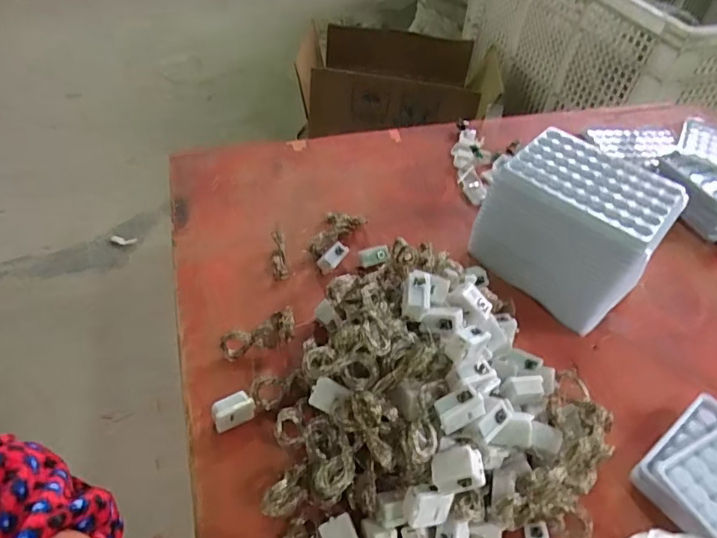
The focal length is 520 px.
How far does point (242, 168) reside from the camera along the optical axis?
547 mm

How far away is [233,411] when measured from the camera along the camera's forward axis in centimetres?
34.9

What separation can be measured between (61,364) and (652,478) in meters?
0.959

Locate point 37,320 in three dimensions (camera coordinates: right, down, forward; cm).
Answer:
(-61.9, 9.9, 100.5)

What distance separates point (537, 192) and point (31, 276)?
1.036m

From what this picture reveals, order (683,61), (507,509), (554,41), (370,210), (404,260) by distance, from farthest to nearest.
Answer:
(554,41)
(683,61)
(370,210)
(404,260)
(507,509)

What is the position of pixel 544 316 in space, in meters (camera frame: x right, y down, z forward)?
(0.161, 0.041, 0.452)

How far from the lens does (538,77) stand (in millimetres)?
1259

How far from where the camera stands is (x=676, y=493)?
329 millimetres

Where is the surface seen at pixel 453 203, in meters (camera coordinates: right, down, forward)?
(0.098, -0.067, 0.537)

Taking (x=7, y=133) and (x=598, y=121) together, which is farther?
(x=7, y=133)

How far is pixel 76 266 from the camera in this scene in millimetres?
1073

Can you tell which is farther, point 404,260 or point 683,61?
point 683,61

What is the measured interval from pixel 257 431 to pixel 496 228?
25.8cm

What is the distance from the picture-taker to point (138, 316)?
0.970m

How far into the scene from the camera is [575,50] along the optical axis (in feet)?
3.606

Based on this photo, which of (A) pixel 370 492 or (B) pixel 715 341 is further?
(B) pixel 715 341

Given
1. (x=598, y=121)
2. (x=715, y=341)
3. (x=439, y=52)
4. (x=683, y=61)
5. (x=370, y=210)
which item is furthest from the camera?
(x=439, y=52)

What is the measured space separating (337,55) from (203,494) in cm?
121.2

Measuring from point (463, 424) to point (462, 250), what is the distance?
0.233 meters

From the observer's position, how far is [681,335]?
446 millimetres

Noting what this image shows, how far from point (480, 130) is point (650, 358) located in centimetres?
32.1

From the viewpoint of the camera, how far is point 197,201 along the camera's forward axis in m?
0.513
